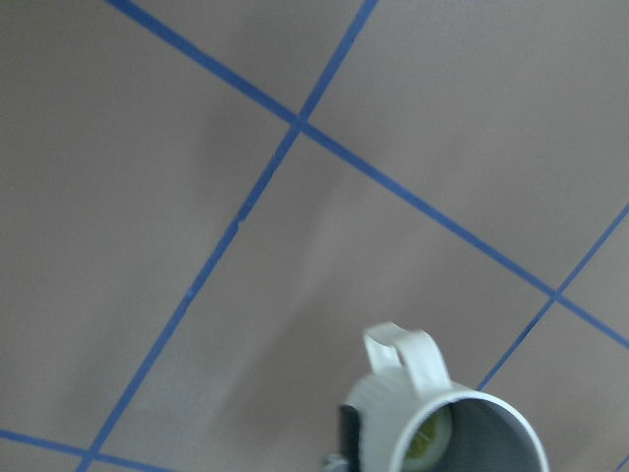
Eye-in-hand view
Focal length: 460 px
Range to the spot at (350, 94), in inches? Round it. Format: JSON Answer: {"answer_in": 16}
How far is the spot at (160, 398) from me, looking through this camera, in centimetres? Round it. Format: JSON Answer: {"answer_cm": 46}
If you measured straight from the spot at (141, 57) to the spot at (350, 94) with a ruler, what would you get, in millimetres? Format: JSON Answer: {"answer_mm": 173}
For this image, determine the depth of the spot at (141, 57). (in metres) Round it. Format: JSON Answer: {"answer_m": 0.35}
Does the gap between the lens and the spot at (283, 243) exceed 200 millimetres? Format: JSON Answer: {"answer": true}
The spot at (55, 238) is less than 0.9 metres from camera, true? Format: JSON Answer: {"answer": true}
